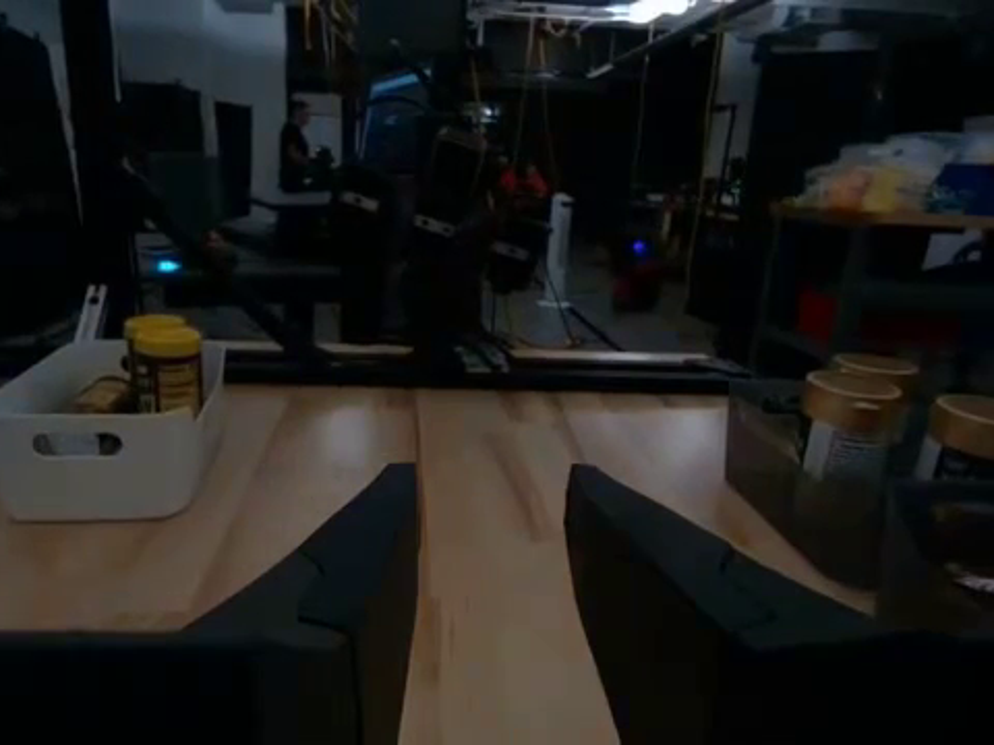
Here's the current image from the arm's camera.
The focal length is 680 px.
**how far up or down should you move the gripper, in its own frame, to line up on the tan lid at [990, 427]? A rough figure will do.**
0.11 metres down.

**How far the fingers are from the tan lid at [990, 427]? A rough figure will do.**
0.43 metres.

